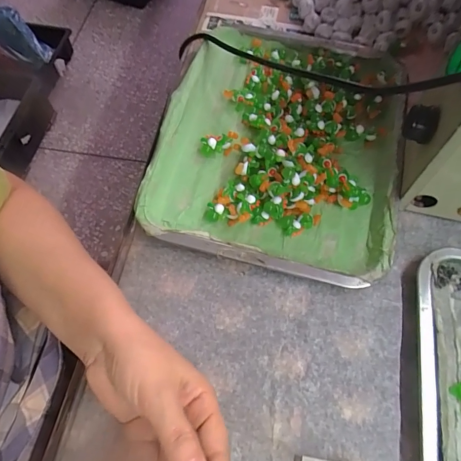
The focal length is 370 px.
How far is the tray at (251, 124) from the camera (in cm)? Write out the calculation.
Edge pixels: (137, 190), (394, 240)
Real span ≈ 27.6 cm
Span in the image = √((394 − 137)² + (240 − 190)²) = 262 px
Depth = focal length × real span / span in the image = 370 × 27.6 / 262 = 39.0 cm
